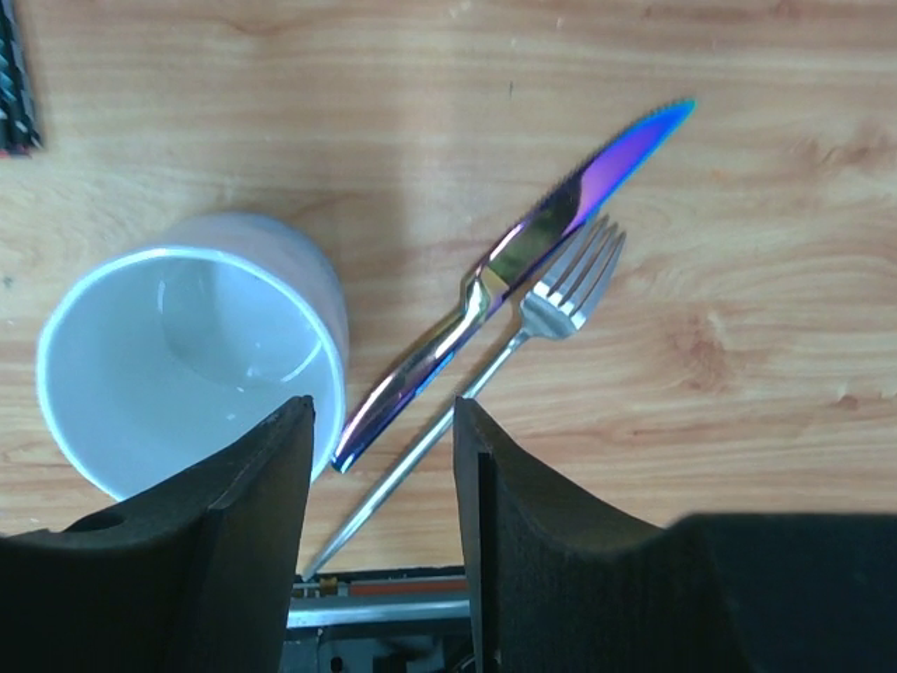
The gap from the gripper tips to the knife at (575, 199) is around one hundred forty-six millimetres.
